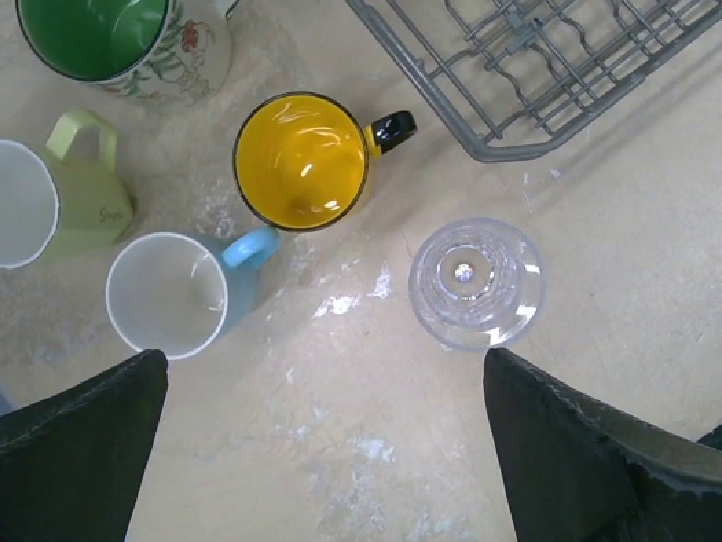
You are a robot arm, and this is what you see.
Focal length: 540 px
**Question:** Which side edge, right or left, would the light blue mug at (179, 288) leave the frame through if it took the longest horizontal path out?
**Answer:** right

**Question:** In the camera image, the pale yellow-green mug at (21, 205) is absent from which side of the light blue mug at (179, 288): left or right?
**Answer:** right

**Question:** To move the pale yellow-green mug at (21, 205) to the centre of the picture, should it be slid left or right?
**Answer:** right

